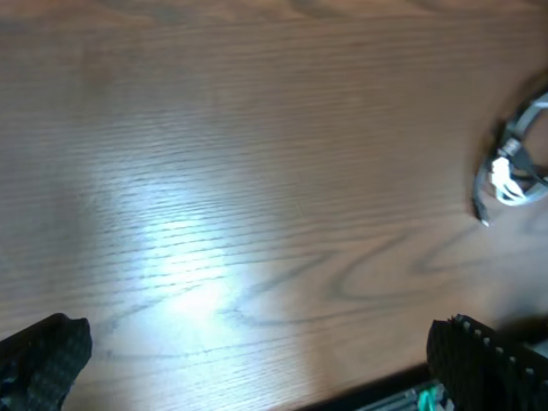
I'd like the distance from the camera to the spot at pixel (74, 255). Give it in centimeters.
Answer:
23.7
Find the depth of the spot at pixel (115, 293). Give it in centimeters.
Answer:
26.0
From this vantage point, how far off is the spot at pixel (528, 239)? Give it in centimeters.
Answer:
42.0
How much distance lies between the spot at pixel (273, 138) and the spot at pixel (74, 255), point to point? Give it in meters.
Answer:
0.152
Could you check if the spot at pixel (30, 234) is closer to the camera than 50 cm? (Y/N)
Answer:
Y
